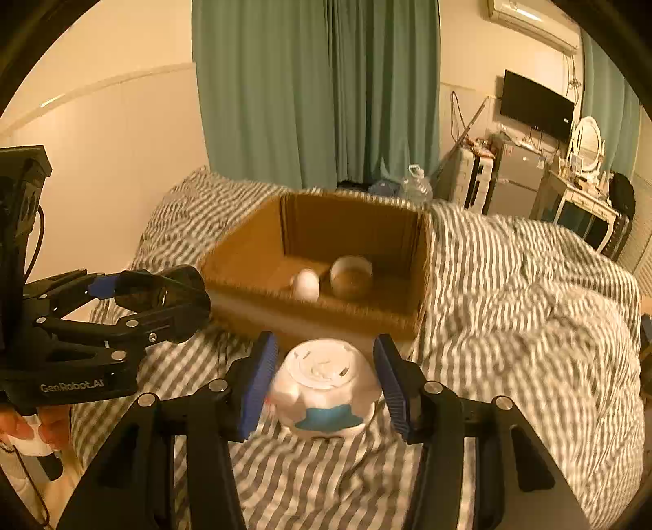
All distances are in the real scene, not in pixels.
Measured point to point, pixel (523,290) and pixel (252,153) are 131.9 cm apart.
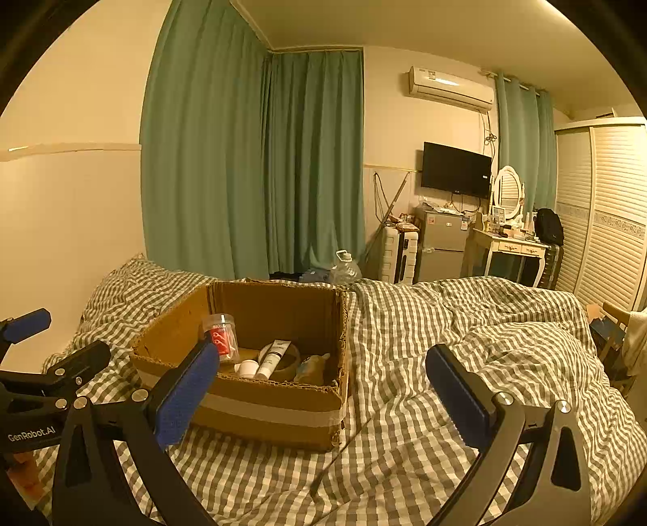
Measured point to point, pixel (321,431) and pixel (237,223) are 173.1 cm apart.
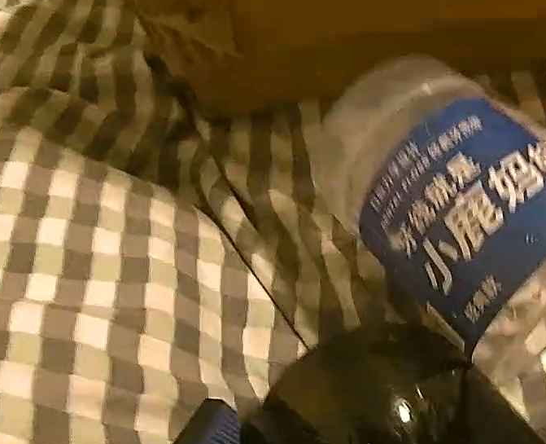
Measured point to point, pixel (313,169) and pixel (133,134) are 7.8 cm apart.
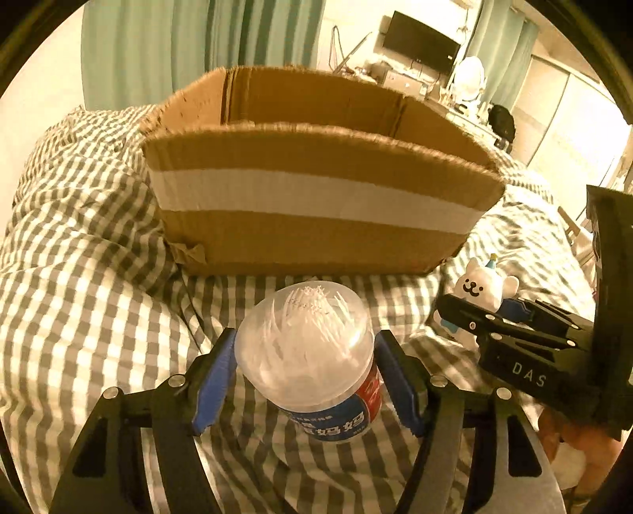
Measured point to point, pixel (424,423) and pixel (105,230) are 26.3 cm apart.
